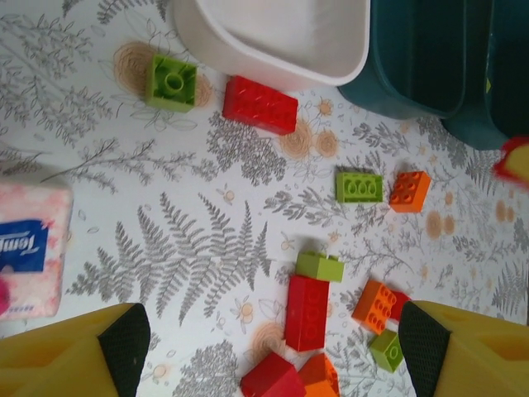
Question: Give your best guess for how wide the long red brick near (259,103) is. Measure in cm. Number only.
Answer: 3.5

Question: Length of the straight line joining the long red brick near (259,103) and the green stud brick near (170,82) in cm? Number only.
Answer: 7.4

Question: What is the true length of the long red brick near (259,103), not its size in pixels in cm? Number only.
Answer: 6.6

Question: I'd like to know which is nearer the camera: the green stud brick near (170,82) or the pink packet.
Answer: pink packet

